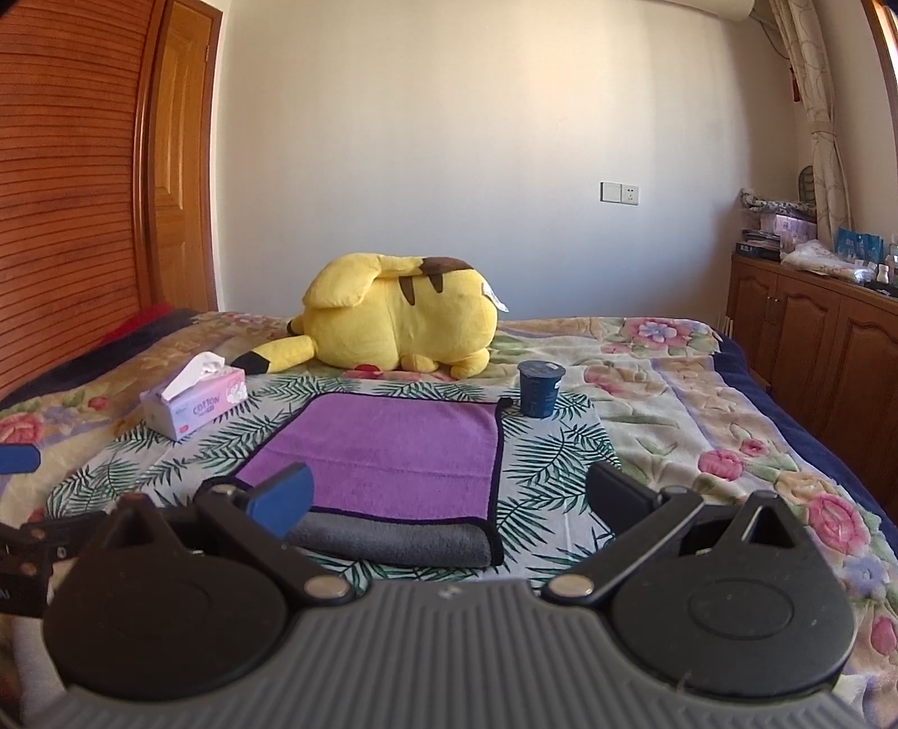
For my lab report, what is the width of the dark blue cup near (540,378), in inches? Format: JSON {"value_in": 2.1}
When you look at this photo, can you tell me which of the two, the yellow plush toy or the dark blue cup near (540,378), is positioned farther away from the camera that took it? Format: JSON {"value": "yellow plush toy"}
How long would the dark blue cup near (540,378) be if I held it up to a ruler, in inches? Format: JSON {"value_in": 3.2}
How far from the camera would you say the tissue box near (201,403) is, in inches? Format: JSON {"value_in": 20.1}
